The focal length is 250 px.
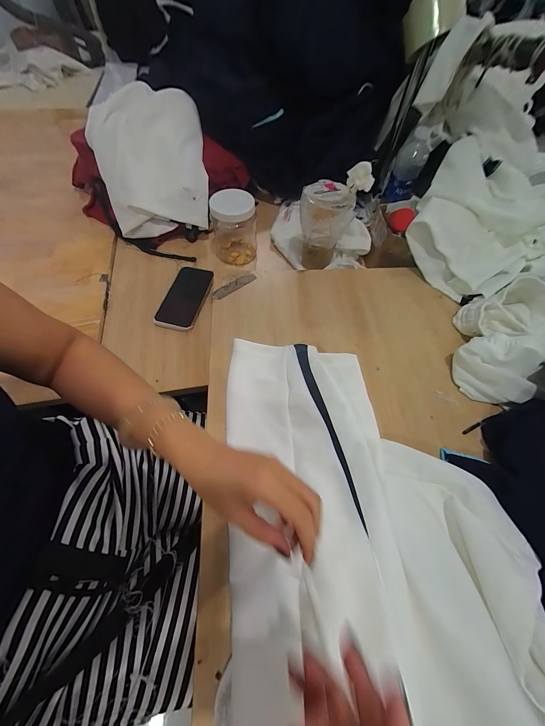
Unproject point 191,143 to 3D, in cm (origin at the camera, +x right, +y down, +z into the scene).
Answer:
(-18.6, -50.4, 57.8)

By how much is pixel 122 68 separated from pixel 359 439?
6.425 ft

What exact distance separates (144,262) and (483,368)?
2.261ft

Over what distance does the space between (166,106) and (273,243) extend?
1.366ft

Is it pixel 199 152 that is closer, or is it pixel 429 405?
pixel 429 405

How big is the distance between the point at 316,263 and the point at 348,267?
0.243ft

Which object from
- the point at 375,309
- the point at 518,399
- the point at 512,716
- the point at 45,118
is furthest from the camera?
the point at 45,118

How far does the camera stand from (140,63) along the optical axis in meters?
1.140

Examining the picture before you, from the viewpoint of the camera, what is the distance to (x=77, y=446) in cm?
32.9

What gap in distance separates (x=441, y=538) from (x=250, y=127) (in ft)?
2.934

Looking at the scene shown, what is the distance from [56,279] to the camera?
539 millimetres

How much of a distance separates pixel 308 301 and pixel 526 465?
39.8 centimetres

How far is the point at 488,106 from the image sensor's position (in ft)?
1.725

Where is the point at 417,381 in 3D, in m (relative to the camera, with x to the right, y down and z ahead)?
(0.242, 0.030, 0.421)

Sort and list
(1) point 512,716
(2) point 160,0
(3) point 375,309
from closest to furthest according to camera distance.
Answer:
(1) point 512,716 < (3) point 375,309 < (2) point 160,0

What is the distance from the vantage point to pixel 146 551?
35.5 centimetres

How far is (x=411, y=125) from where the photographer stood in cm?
61.5

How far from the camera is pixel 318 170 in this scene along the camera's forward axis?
25.58 inches

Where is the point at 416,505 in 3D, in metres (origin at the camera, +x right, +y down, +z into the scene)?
(0.180, 0.178, 0.316)

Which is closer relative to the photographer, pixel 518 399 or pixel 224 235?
pixel 518 399

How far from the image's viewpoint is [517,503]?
0.296 meters

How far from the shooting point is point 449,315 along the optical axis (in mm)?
488
